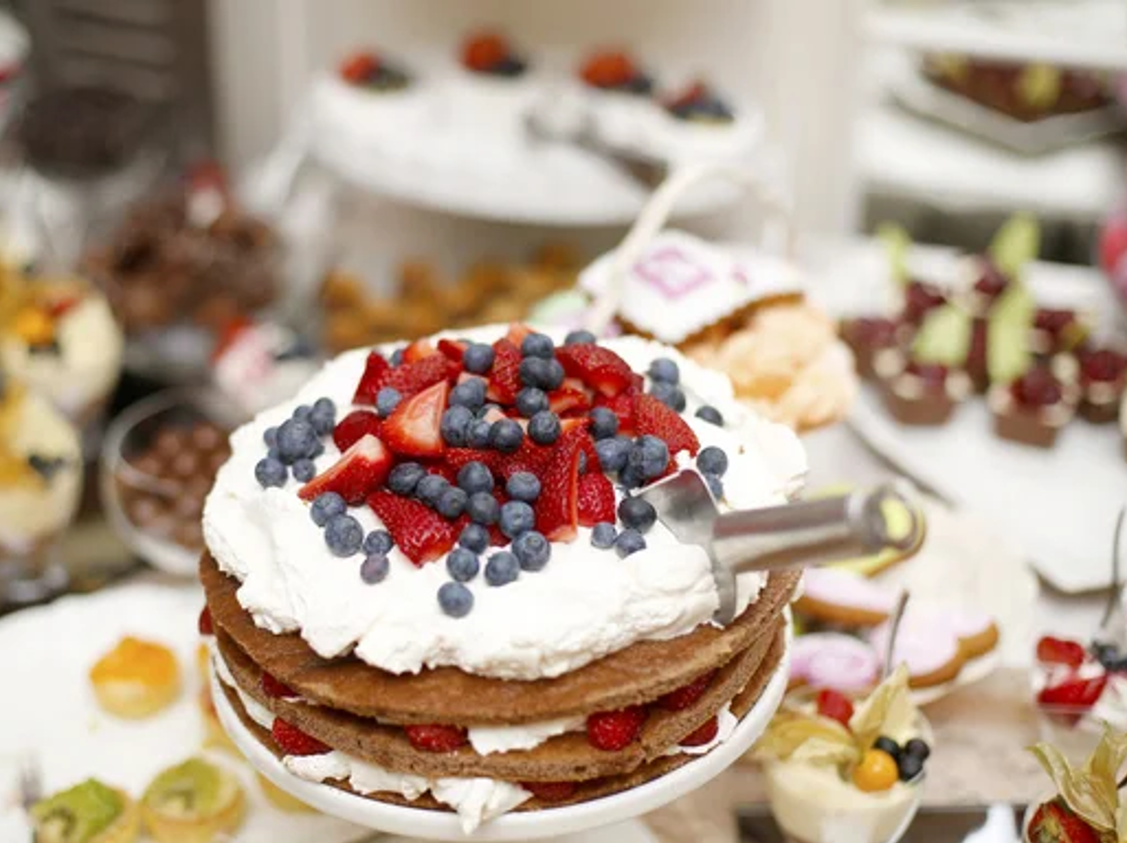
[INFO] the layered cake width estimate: 25 centimetres
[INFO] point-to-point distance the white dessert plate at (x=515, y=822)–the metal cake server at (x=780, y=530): 16 centimetres
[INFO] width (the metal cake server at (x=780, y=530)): 5 centimetres
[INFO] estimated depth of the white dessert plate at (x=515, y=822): 88 centimetres
